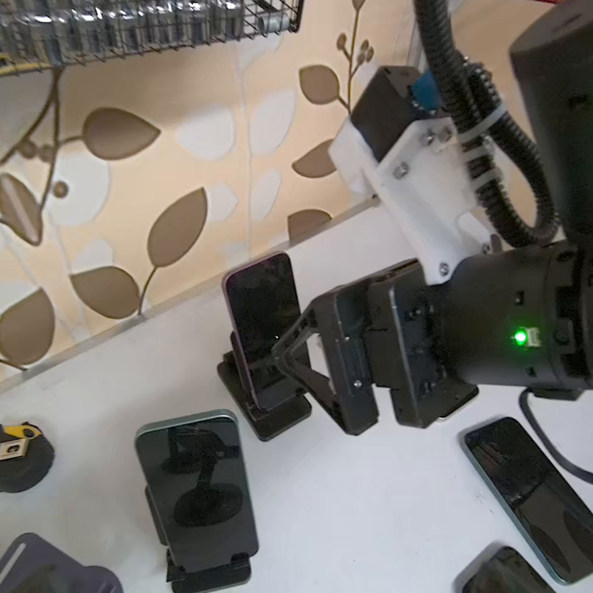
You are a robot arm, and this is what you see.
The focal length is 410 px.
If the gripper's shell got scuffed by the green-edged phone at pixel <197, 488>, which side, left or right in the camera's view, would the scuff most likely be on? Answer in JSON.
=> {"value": "left"}
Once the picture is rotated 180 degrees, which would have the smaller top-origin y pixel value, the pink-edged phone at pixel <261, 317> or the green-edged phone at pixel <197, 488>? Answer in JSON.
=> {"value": "the green-edged phone"}
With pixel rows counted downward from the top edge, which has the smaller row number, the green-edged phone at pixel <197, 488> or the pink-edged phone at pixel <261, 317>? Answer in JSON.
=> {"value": "the pink-edged phone"}
